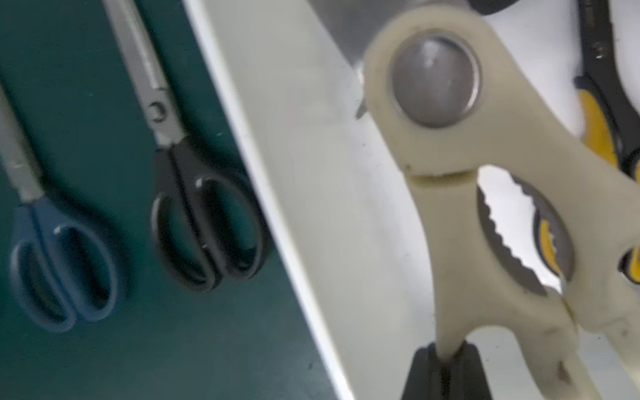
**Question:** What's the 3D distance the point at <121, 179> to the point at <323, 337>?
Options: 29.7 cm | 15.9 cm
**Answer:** 15.9 cm

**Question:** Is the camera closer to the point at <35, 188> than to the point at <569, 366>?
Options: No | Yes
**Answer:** No

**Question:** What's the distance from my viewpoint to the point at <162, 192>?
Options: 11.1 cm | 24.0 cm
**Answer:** 24.0 cm

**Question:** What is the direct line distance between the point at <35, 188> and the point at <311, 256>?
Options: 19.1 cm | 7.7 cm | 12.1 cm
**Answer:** 19.1 cm

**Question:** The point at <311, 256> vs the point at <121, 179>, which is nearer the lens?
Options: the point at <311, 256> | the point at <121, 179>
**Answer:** the point at <311, 256>

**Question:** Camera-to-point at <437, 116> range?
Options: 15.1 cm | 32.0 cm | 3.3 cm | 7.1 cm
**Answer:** 7.1 cm

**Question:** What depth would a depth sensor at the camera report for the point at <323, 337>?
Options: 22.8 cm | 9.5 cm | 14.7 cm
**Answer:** 14.7 cm

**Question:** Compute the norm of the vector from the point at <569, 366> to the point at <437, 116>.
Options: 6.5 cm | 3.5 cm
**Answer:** 6.5 cm

